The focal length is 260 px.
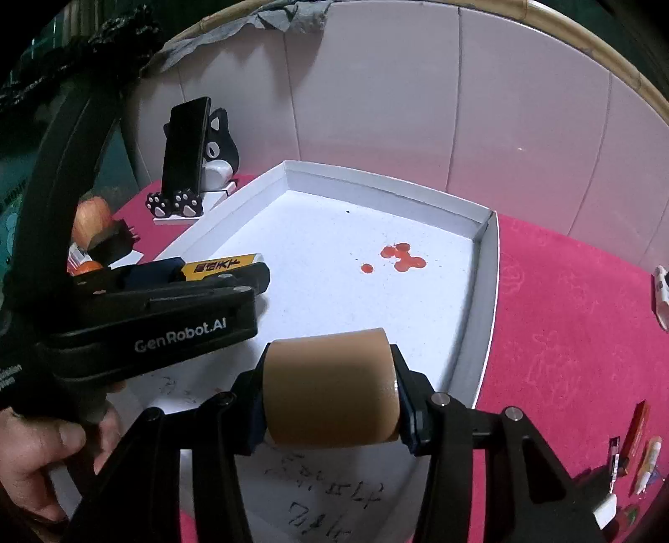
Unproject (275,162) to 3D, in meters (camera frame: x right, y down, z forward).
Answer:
(-0.081, -0.170, 0.334)

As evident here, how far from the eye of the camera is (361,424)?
0.257ft

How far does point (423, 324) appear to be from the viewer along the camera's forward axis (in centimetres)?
17.7

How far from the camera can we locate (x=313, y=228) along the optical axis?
25.7 centimetres

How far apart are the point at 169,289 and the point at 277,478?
11.7 cm

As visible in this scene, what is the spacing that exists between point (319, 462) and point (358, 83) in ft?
1.109

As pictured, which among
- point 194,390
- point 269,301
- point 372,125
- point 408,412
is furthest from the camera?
point 372,125

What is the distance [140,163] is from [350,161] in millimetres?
469

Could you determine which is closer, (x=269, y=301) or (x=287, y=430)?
(x=287, y=430)

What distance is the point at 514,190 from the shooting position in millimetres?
238

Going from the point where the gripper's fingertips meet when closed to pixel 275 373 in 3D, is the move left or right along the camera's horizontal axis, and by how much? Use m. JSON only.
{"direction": "left", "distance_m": 0.022}

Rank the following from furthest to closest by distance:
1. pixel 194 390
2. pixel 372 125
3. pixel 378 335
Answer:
pixel 372 125 → pixel 194 390 → pixel 378 335

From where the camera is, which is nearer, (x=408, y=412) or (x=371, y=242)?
(x=408, y=412)

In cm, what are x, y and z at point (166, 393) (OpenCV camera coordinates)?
(-12.2, 8.2, 14.7)

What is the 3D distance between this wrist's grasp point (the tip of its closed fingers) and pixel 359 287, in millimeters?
83

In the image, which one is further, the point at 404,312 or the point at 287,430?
the point at 404,312

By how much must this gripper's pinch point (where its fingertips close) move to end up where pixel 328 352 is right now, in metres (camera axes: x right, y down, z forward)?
(-0.003, -0.010, -0.036)

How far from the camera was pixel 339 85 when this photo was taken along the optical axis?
0.229 metres

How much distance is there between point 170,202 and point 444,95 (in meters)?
0.348

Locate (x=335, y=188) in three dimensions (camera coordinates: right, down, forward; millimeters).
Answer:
(4, -106, 281)

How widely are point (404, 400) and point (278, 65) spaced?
1.133 ft

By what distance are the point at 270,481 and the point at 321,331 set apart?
0.108 m

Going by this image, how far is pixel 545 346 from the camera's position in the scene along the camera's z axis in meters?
0.148

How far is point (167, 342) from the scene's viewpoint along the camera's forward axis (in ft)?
0.224

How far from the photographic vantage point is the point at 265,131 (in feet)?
0.984

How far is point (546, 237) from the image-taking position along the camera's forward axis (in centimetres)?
23.3

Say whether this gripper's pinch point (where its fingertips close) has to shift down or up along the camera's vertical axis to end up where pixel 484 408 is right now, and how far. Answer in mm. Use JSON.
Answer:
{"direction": "down", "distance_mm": 45}
